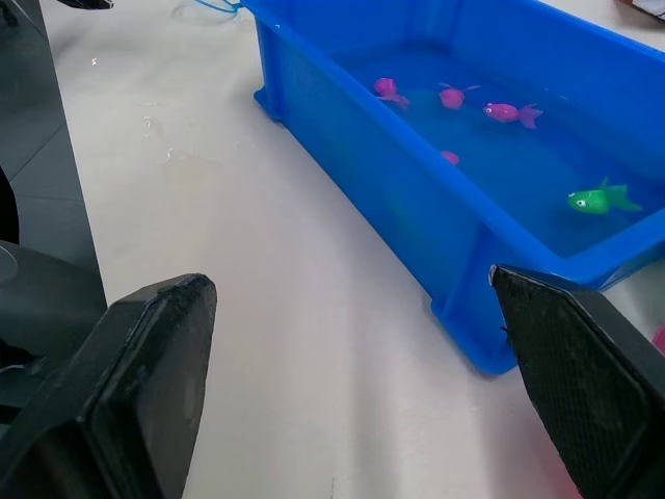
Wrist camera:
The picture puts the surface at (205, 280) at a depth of 0.092 m.
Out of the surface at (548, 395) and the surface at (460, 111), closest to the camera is the surface at (548, 395).
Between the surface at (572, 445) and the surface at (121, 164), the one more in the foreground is the surface at (572, 445).
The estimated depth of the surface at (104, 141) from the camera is 0.311 m.
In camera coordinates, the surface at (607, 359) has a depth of 0.060 m.
